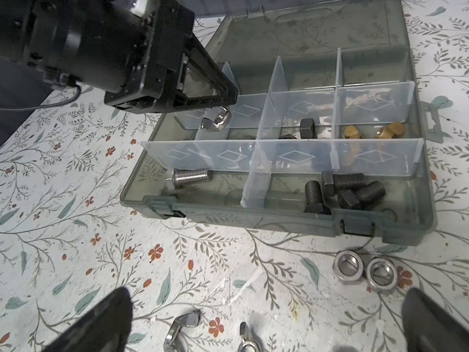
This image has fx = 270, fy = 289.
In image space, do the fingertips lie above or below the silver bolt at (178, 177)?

In the image, the fingertips are below the silver bolt at (178, 177).

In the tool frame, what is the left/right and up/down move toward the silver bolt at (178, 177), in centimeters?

Aligning the claw with the silver bolt at (178, 177) in the gripper's frame takes 10.3 cm left and 8.9 cm down.

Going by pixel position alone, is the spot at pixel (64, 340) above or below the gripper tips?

The spot at pixel (64, 340) appears below the gripper tips in the picture.

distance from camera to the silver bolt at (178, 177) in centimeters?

The distance between the camera and the silver bolt at (178, 177) comes out to 32.5 cm.

